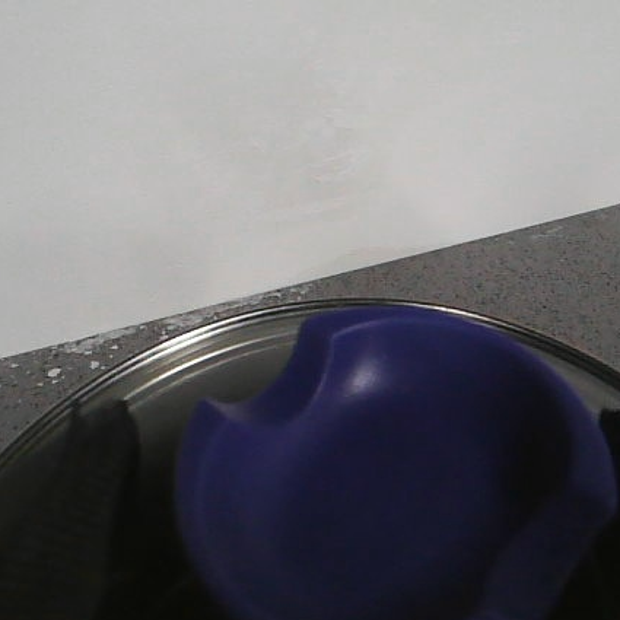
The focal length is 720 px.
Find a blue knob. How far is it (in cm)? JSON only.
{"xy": [416, 480], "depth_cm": 10.9}
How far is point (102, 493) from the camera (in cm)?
10.2
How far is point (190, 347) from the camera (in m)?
0.182
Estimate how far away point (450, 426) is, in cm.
11.5
